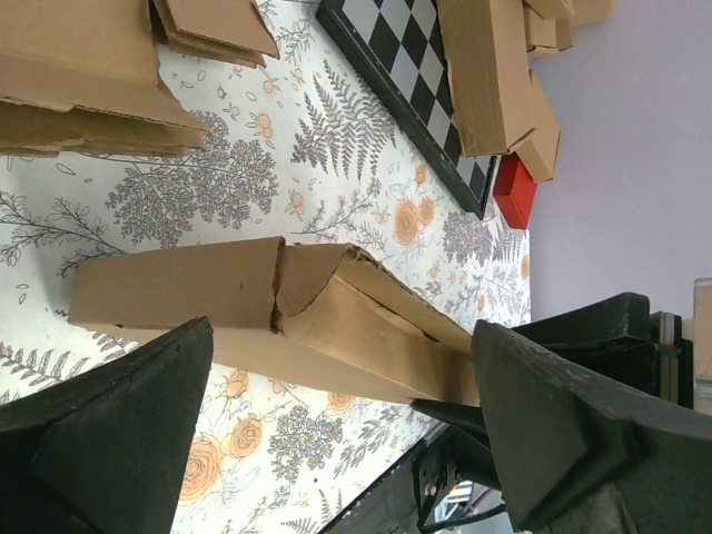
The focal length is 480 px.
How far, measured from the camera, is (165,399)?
108 millimetres

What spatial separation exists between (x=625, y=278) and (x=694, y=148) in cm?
20.0

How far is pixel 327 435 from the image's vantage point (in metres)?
0.392

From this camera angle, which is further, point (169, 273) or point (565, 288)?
point (565, 288)

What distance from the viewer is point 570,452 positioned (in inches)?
3.29

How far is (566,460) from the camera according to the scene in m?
0.085

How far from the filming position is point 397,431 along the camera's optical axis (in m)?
0.479

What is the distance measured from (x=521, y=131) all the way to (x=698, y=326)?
402mm

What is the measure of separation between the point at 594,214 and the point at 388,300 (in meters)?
0.652

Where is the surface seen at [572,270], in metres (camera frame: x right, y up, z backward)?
(0.348, -0.006, -0.771)

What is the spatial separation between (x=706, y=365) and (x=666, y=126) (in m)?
0.640

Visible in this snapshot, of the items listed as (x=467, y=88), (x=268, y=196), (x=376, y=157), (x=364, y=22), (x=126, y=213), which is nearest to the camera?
(x=126, y=213)

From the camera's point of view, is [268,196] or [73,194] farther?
[268,196]

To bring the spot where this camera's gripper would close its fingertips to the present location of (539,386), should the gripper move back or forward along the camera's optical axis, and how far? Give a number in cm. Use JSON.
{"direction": "back", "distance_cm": 5.2}

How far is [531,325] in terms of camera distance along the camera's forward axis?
249 millimetres

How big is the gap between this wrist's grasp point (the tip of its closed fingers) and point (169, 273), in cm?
7.9

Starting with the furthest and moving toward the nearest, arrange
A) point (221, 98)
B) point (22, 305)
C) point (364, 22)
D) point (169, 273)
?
point (364, 22) → point (221, 98) → point (22, 305) → point (169, 273)

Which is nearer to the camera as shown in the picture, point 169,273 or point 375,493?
point 169,273

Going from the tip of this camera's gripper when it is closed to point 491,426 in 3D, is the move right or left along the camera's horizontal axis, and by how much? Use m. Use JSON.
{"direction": "right", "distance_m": 0.041}

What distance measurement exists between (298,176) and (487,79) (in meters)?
0.233

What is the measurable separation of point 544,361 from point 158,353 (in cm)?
8.8

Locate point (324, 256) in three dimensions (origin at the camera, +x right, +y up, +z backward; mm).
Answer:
(-10, 3, -152)

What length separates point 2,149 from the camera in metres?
0.171

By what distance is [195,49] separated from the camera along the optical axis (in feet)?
0.794

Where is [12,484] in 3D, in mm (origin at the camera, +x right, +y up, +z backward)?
(-44, -28, -60)

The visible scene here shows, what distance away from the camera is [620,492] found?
2.69 inches

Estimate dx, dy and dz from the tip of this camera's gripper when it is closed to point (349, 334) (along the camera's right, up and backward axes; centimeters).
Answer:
(0.2, -0.5, -3.3)
